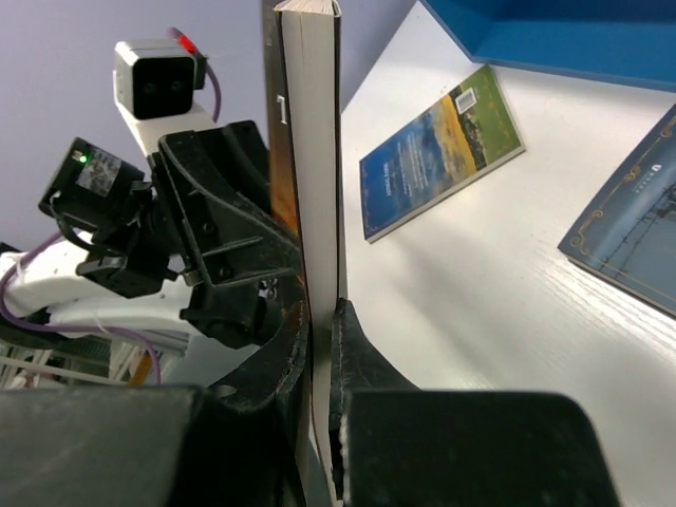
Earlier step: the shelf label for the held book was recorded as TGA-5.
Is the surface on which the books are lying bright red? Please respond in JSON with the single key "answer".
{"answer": "no"}

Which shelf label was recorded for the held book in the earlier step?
The label was TGA-5.

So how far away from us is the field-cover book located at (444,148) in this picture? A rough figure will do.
47 centimetres.

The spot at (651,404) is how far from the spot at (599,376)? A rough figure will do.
3 centimetres.

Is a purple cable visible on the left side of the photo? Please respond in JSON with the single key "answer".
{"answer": "yes"}

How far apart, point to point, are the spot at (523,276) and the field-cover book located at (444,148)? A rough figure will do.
19 centimetres.

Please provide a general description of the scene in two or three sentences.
A gripper with dark fingers holds a book upright, with its page edges facing the camera, while a second robotic arm with a black gripper reaches in from the left. Two other books lie on a white surface to the right. Part of a blue container is visible at the upper right.

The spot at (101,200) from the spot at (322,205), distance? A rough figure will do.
25 centimetres.

